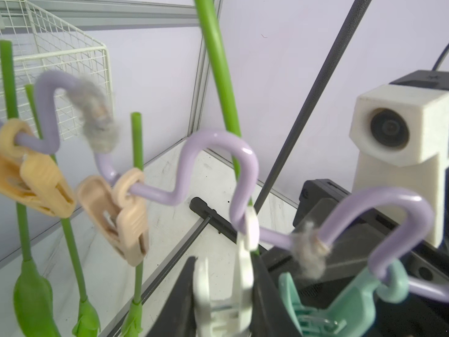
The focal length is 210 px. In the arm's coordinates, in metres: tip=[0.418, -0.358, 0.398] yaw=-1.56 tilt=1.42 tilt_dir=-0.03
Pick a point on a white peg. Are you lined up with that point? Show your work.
White peg: at (243, 275)
Going straight down, the gripper lands at: (225, 267)
Offset right in the picture ≈ 0.002 m
Offset up in the picture ≈ -0.012 m
Picture right, in the arm's axes = (cos(yaw), sin(yaw)) = (cos(-1.56), sin(-1.56)) = (0.011, -1.000)
Picture up, in the arm's axes = (-sin(yaw), cos(yaw)) = (1.000, 0.011)
Move = offset right × picture right + offset up × picture up = 0.002 × (0.011, -1.000) + (-0.012) × (1.000, 0.011) = (-0.012, -0.002) m
New position = tip + move = (0.418, -0.358) + (-0.012, -0.002) = (0.406, -0.360) m
Distance to move = √((-0.012)² + (-0.002)²) = 0.012 m
Lined up (within 0.02 m)? 0.012 < 0.02, so yes
